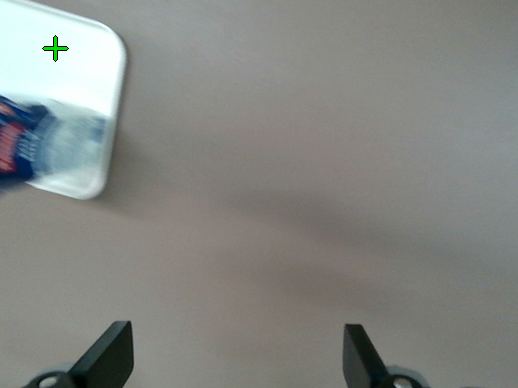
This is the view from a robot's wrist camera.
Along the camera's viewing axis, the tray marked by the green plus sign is 43.5 centimetres out.
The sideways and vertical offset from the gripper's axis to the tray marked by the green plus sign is 24.4 centimetres to the left and 21.5 centimetres up.
